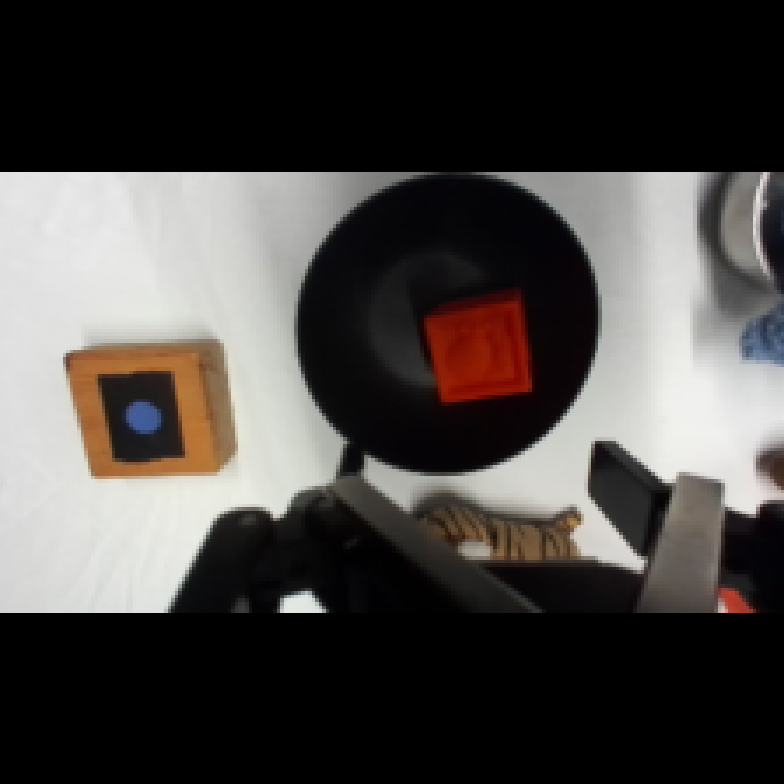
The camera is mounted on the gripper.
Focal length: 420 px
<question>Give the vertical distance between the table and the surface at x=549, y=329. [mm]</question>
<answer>approx. 36 mm</answer>
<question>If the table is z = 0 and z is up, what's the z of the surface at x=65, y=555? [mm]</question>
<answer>approx. 0 mm</answer>
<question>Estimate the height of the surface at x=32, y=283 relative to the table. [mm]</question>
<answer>approx. 0 mm</answer>
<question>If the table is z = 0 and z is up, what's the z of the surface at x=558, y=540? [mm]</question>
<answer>approx. 36 mm</answer>
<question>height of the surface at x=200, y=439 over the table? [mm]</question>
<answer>approx. 37 mm</answer>
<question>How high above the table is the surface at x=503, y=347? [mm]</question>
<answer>approx. 47 mm</answer>
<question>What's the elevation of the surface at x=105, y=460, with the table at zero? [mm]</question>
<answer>approx. 35 mm</answer>
